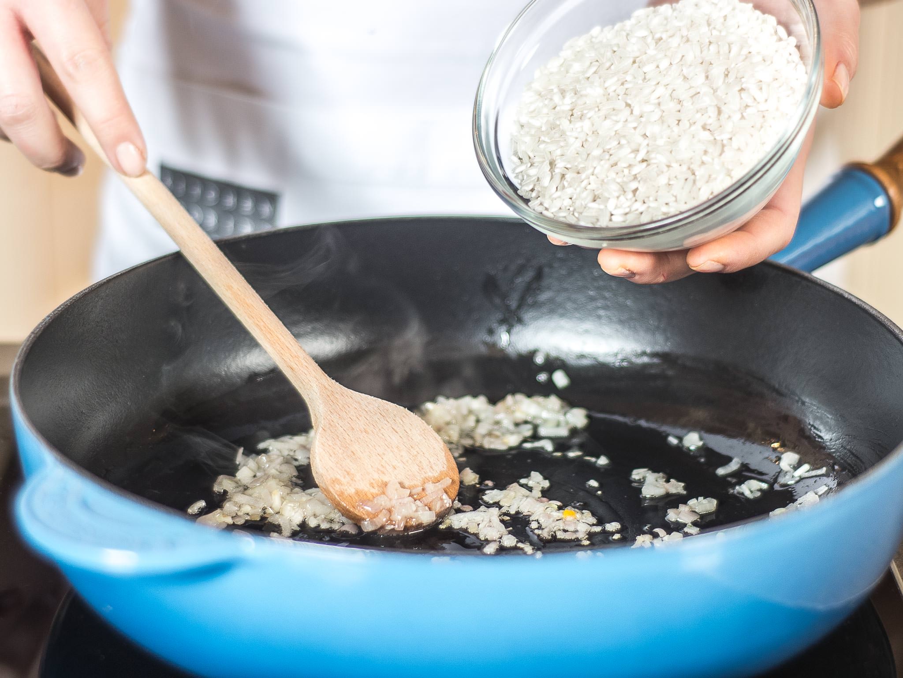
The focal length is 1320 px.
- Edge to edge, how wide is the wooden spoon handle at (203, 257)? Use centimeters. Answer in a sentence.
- The wooden spoon handle at (203, 257) is approximately 1.1 cm in width.
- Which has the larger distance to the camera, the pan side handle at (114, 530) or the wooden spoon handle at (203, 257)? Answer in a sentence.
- Seen from the camera, of the pan side handle at (114, 530) and the wooden spoon handle at (203, 257) the further one is the wooden spoon handle.
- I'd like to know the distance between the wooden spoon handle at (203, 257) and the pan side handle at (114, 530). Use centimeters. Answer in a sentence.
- distance from the wooden spoon handle at (203, 257) to the pan side handle at (114, 530) is roughly 18.0 cm
